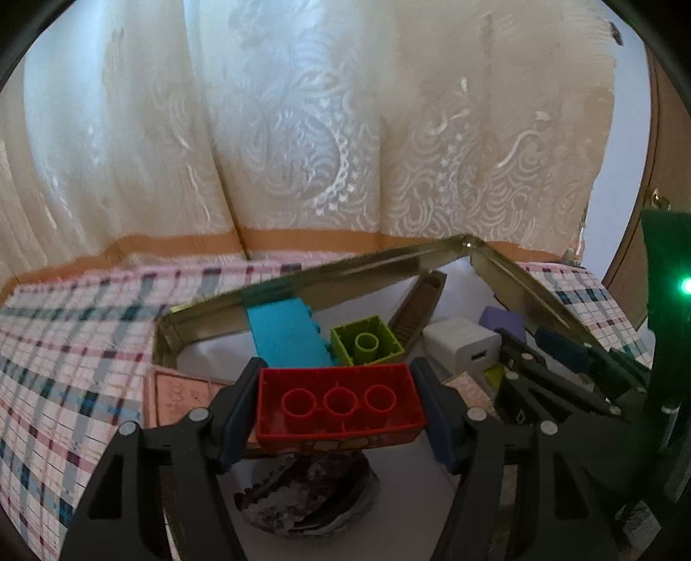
In the real scene, pixel column 496, row 221 and pixel column 381, row 445 are separated by 27.0 cm, point to point.
In the real scene, pixel column 173, row 247 and pixel column 205, row 144 are separated by 13.1 cm, point to point.
In the real scene, pixel column 217, row 267 and pixel column 311, row 175 are separated by 13.7 cm, point to point.
Comparing pixel column 311, row 175 and pixel column 173, row 247, the more distant object is pixel column 173, row 247.
